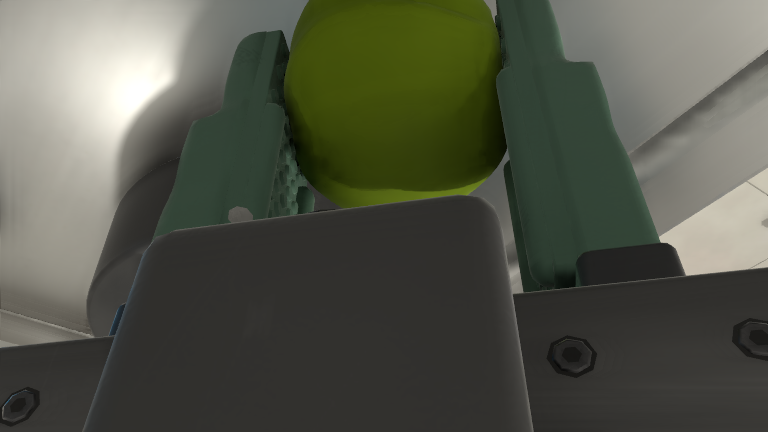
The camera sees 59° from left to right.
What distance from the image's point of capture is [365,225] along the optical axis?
0.06 metres

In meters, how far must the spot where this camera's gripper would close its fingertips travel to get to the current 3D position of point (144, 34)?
0.12

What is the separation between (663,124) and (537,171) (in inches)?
7.49

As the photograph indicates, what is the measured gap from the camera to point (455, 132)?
12.6 centimetres

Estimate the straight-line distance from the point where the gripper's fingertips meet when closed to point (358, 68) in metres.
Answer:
0.03

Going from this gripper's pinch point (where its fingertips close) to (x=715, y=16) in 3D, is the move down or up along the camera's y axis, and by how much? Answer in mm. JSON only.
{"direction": "up", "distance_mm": 34}

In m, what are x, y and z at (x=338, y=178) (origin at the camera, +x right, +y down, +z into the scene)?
(-0.009, -0.007, 0.132)

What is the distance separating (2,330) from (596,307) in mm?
399

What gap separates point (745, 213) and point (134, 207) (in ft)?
5.36

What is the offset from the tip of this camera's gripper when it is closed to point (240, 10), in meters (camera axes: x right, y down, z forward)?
(-0.052, -0.035, 0.076)

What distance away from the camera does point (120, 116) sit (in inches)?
10.47

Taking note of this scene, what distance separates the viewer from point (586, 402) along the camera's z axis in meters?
0.07

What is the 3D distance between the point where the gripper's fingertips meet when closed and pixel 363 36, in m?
0.03

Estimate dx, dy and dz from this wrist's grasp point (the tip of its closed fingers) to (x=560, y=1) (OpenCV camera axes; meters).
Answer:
(0.056, -0.038, 0.073)

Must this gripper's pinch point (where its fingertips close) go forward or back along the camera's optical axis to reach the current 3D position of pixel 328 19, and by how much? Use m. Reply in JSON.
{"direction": "back", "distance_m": 0.029}

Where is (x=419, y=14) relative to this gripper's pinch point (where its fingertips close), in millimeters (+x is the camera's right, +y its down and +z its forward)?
(3, -2, -32)

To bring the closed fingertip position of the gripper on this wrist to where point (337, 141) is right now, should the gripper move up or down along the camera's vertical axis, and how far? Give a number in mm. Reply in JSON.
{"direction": "down", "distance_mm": 20}

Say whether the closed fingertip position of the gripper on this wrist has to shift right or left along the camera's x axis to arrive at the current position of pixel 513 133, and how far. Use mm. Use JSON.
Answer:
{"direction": "right", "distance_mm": 18}

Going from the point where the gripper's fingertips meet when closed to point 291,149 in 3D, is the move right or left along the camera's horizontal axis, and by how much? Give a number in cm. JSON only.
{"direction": "left", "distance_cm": 2.2}

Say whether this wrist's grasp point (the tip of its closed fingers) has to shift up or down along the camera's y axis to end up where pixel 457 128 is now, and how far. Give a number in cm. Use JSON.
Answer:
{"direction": "down", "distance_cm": 1.8}
